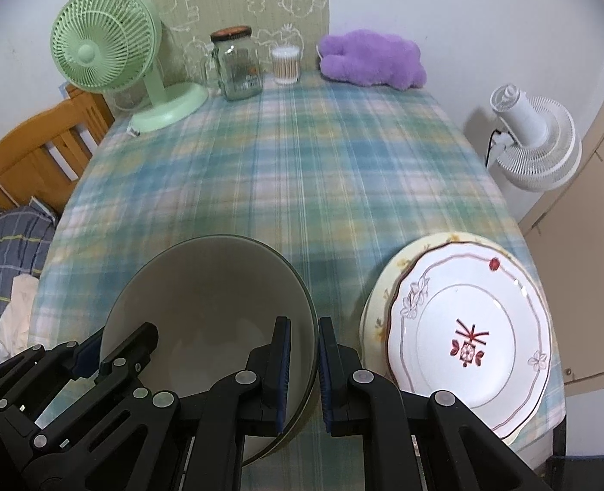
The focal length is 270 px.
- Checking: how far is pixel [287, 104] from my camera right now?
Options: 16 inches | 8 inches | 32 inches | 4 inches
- 16 inches
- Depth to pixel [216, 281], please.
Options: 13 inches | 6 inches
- 6 inches
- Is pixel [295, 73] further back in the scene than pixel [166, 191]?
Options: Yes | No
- Yes
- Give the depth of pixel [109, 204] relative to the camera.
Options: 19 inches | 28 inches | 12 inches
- 12 inches
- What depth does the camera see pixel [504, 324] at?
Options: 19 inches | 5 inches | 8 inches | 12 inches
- 8 inches
